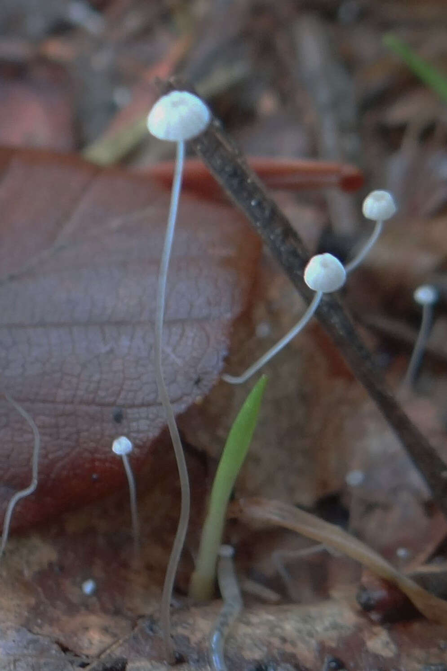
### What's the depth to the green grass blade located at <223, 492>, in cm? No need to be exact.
about 9 cm

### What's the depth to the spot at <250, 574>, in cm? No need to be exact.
about 10 cm

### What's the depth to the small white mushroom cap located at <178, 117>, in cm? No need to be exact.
about 8 cm

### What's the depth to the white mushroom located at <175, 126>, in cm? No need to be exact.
about 8 cm

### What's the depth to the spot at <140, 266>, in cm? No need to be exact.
about 10 cm

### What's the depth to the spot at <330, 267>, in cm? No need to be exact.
about 8 cm

